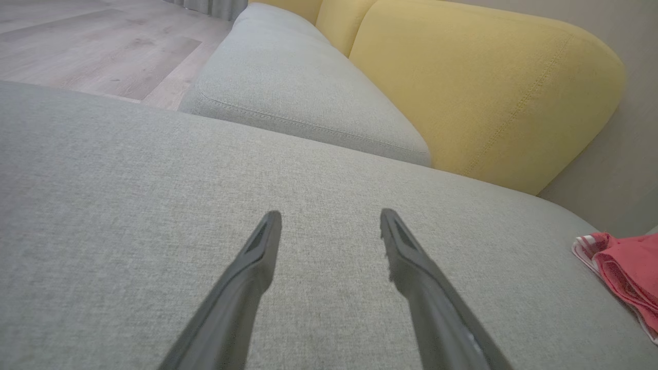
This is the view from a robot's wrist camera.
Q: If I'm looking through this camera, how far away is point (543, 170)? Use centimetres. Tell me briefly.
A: 60.4 cm, roughly.
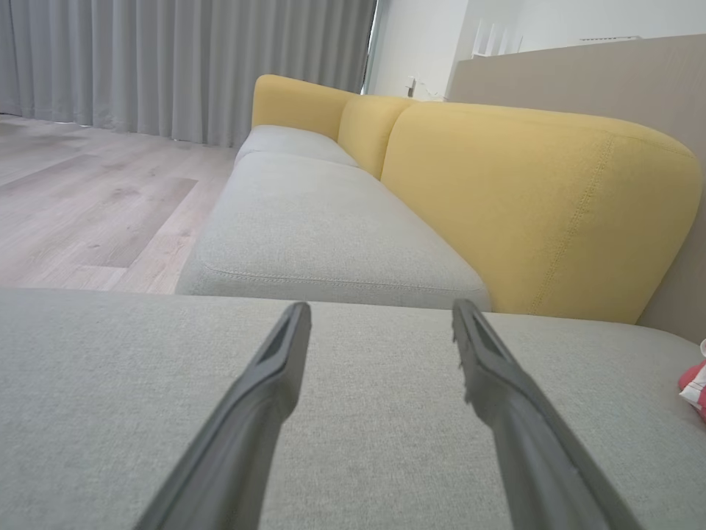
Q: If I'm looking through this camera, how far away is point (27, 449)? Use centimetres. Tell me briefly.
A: 21.2 cm, roughly.
